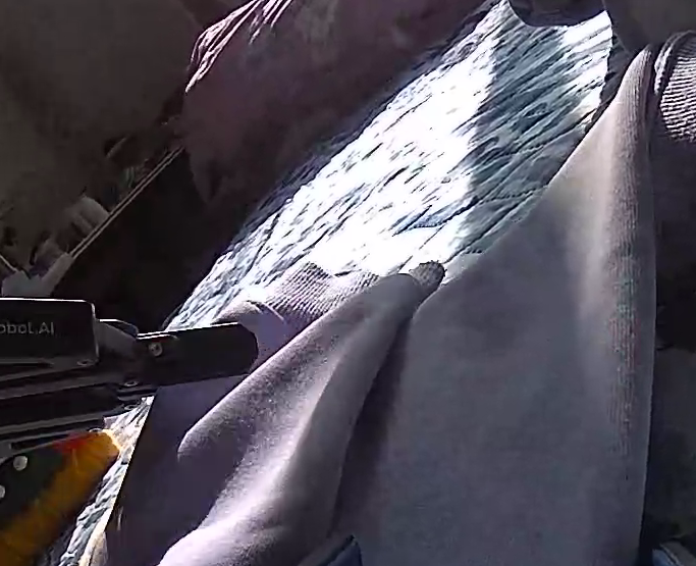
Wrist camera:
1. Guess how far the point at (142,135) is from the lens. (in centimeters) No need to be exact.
about 221 cm
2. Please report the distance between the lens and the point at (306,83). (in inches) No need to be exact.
about 52 in
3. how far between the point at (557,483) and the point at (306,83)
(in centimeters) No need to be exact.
about 125 cm
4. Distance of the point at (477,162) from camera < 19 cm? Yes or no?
no
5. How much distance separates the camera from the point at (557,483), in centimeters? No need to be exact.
about 14 cm
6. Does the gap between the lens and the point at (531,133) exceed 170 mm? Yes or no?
yes
